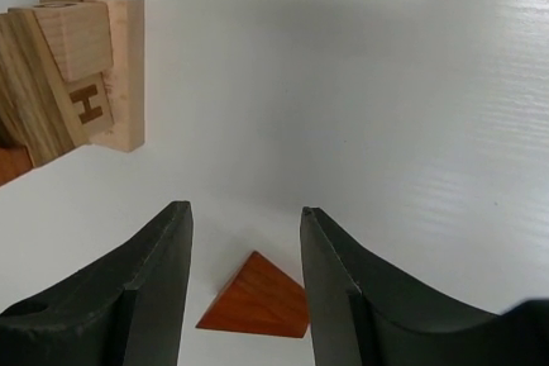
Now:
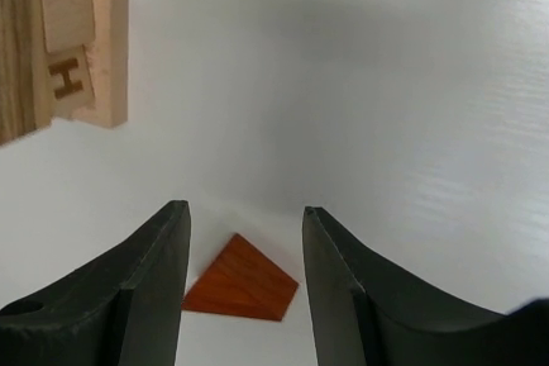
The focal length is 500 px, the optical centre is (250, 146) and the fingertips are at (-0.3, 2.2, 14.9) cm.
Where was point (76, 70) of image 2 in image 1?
[96, 96]
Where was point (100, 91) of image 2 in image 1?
[119, 116]
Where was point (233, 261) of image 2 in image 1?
[253, 279]
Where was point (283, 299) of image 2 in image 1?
[304, 315]
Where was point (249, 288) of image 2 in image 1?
[270, 305]
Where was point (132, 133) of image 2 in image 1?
[151, 155]
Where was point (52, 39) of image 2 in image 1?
[73, 68]
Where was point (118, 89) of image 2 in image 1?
[136, 112]
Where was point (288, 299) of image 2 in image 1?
[307, 314]
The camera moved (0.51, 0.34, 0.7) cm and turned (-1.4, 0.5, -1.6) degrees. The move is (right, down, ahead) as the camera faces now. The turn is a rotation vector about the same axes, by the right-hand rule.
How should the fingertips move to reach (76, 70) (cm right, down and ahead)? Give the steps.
Match in image 1: (96, 96)
Lens distortion: small
With the camera's turn undone = (96, 96) rotated by (1.4, -0.5, 1.6) degrees = (92, 79)
Parallax in x = 92 - 76 = 16 px
Pixels from centre = 92 - 250 = -158 px
Depth = (focal length * move right - pixels from centre * move ahead) / parallax = (500 * 0.51 - (-158) * 0.7) / 16 = (255 - (-110.6)) / 16 = 365.6 / 16 = 22.9 cm
Right of the camera = (x - centre x) * depth / focal length = (76 - 250) * 22.9 / 500 = -8.0 cm
Down from the camera = (y - centre y) * depth / focal length = (70 - 146) * 22.9 / 500 = -3.5 cm
From the fingertips = (right, down, depth) - fingertips = (-8.0, -3.5, 22.9) - (-0.3, 2.2, 14.9) = (-7.7, -5.7, 8.0) cm
Between the fingers? no
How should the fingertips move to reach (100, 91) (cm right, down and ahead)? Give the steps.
Match in image 1: (119, 116)
Lens distortion: small
With the camera's turn undone = (119, 116) rotated by (1.4, -0.5, 1.6) degrees = (115, 100)
Parallax in x = 115 - 100 = 15 px
Pixels from centre = 115 - 250 = -135 px
Depth = (focal length * move right - pixels from centre * move ahead) / parallax = (500 * 0.51 - (-135) * 0.7) / 15 = (255 - (-94.5)) / 15 = 349.5 / 15 = 23.3 cm
Right of the camera = (x - centre x) * depth / focal length = (100 - 250) * 23.3 / 500 = -7.0 cm
Down from the camera = (y - centre y) * depth / focal length = (91 - 146) * 23.3 / 500 = -2.6 cm
From the fingertips = (right, down, depth) - fingertips = (-7.0, -2.6, 23.3) - (-0.3, 2.2, 14.9) = (-6.7, -4.8, 8.4) cm
Between the fingers? no
